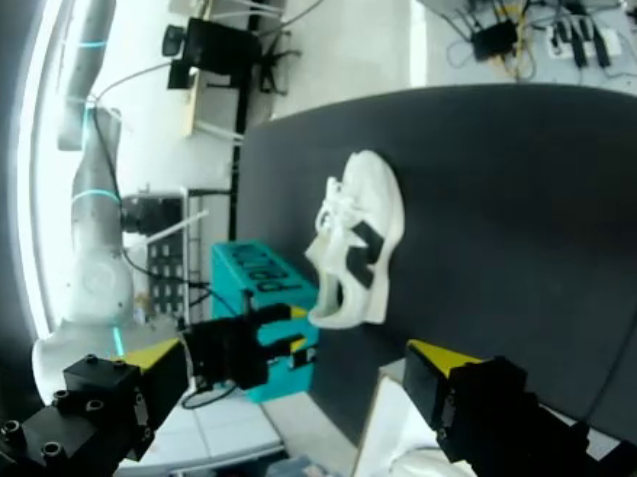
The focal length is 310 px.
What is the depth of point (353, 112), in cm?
55.0
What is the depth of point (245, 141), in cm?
108.8
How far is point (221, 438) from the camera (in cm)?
261.1
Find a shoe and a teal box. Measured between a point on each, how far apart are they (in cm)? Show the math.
Shoe: pixel (362, 215), depth ≈ 43.9 cm
Teal box: pixel (243, 264), depth ≈ 76.7 cm
Difference across the image ≈ 25.7 cm
Depth difference = 76.7 - 43.9 = 32.8 cm
Straight-line distance = √(difference across the image² + depth difference²) = √(25.7² + 32.8²) = 41.7 cm
